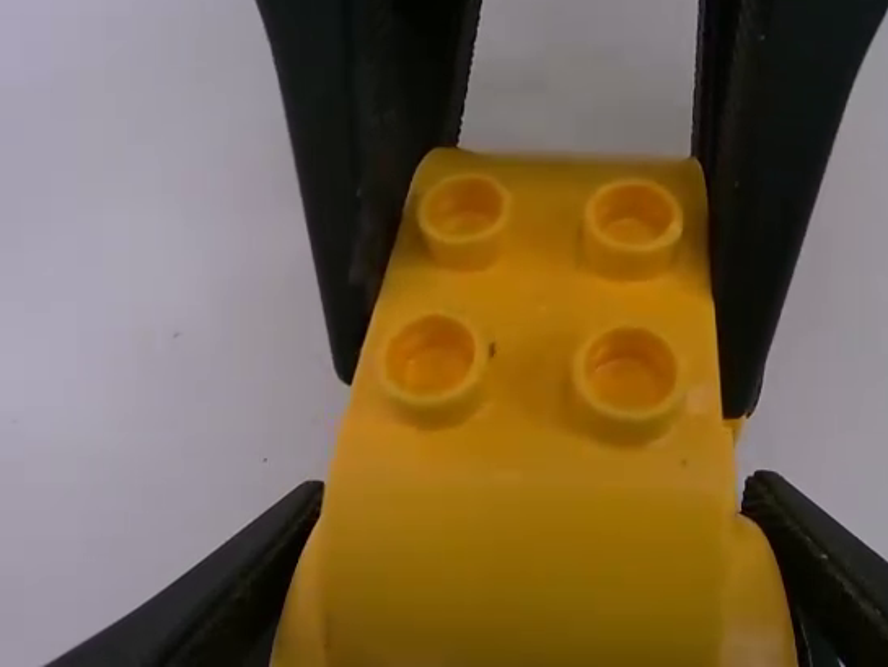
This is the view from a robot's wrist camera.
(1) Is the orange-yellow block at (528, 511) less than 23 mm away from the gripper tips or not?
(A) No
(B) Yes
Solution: A
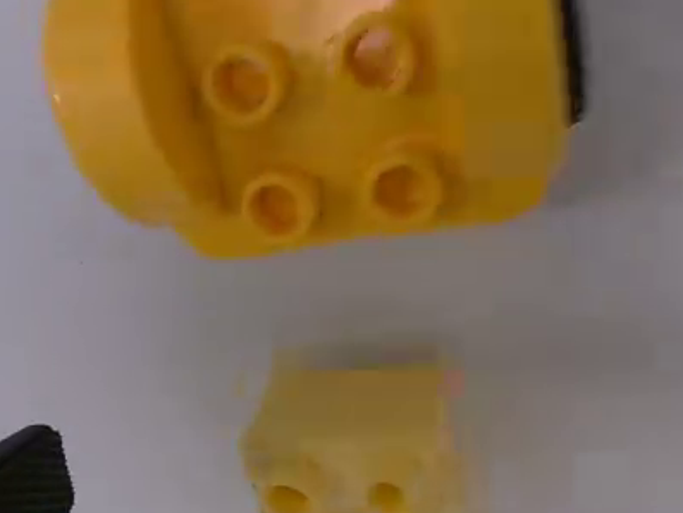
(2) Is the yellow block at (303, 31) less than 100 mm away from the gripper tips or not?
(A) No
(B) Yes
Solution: B
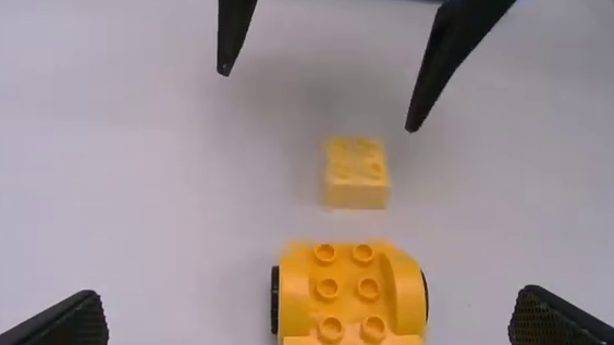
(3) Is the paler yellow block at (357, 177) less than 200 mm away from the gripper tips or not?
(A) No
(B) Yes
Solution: B
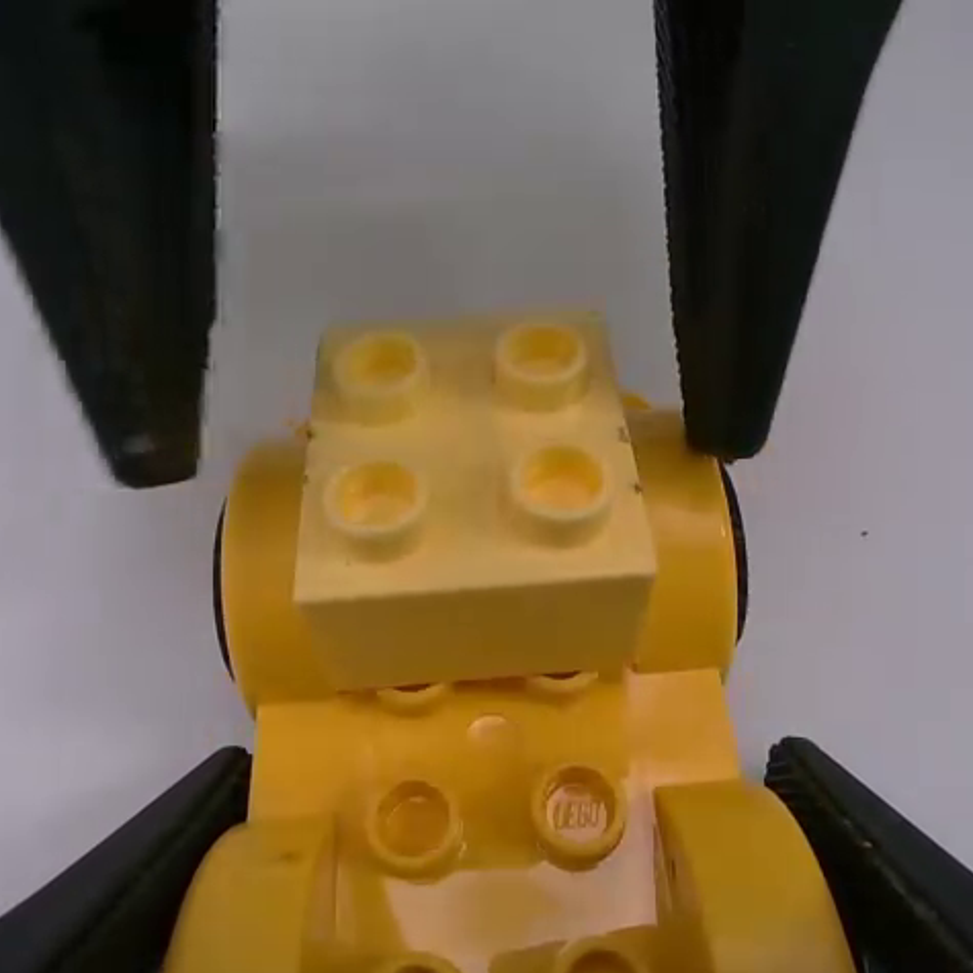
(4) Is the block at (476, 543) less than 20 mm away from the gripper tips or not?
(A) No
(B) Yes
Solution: A
